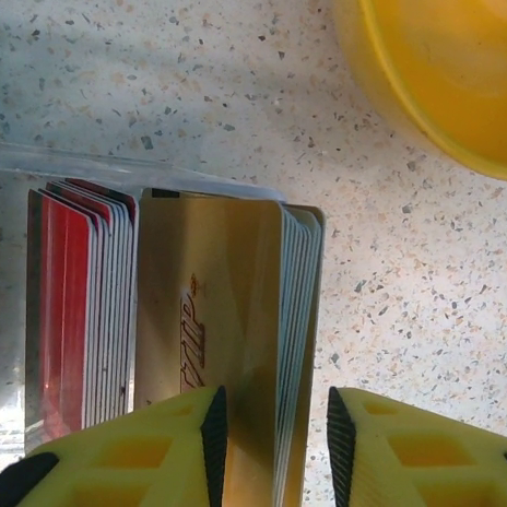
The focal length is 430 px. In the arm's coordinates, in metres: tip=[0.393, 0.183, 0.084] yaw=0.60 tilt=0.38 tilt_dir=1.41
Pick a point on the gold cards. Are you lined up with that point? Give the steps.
Gold cards: pixel (210, 299)
Where the gripper would land: (277, 408)
Gap right in the picture ≈ -0.013 m
Gap up in the picture ≈ 0.023 m
Picture right, in the arm's axes = (cos(yaw), sin(yaw)) = (cos(0.60), sin(0.60)) = (0.825, 0.565)
Picture up, in the arm's axes = (-sin(yaw), cos(yaw)) = (-0.565, 0.825)
Move = gap right × picture right + gap up × picture up = -0.013 × (0.825, 0.565) + 0.023 × (-0.565, 0.825) = (-0.024, 0.012) m
Goal = tip + move = (0.393, 0.183) + (-0.024, 0.012) = (0.369, 0.195) m
Length of the move = √((-0.024)² + 0.012²) = 0.027 m
Lined up (within 0.02 m)? 0.027 ≥ 0.02, so no
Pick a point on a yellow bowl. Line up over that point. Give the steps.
Yellow bowl: pixel (488, 69)
Where the gripper would land: (277, 408)
Gap right in the picture ≈ 0.097 m
Gap up in the picture ≈ 0.086 m
Picture right, in the arm's axes = (cos(yaw), sin(yaw)) = (cos(0.60), sin(0.60)) = (0.825, 0.565)
Picture up, in the arm's axes = (-sin(yaw), cos(yaw)) = (-0.565, 0.825)
Move = gap right × picture right + gap up × picture up = 0.097 × (0.825, 0.565) + 0.086 × (-0.565, 0.825) = (0.031, 0.126) m
Goal = tip + move = (0.393, 0.183) + (0.031, 0.126) = (0.424, 0.309) m
Length of the move = √(0.031² + 0.126²) = 0.130 m
Lined up to begin with (within 0.02 m)? 0.130 ≥ 0.02, so no
